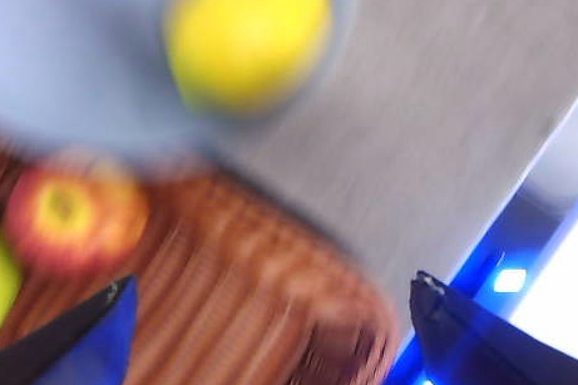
distance, fingertips to the brown wicker basket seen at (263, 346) (cm)	24
end effector to the lemon seen at (247, 20) axial (cm)	13
the lemon seen at (247, 20) offset left or right of the gripper (cm; positive means right)	-1
Cam view up-or-down from the gripper axis for the lemon seen at (247, 20)	up
